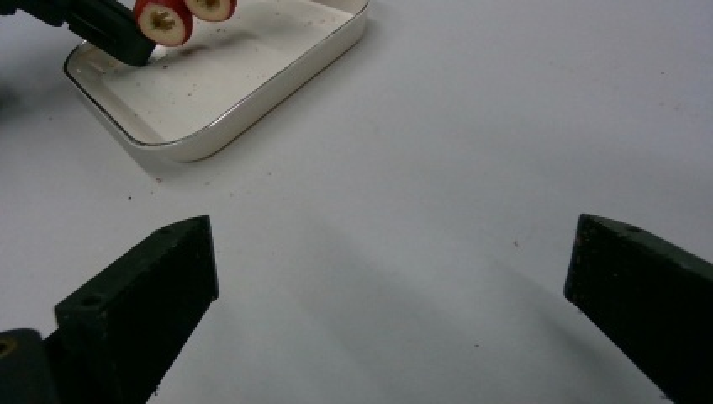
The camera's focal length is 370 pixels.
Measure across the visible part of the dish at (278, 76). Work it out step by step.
True size ~ 13.5 cm
Edges: (95, 112), (353, 46)
Apparent size = sqrt((353 - 95)**2 + (112 - 46)**2) = 266 px
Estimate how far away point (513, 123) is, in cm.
15.1
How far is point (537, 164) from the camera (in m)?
0.138
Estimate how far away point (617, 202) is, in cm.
12.3
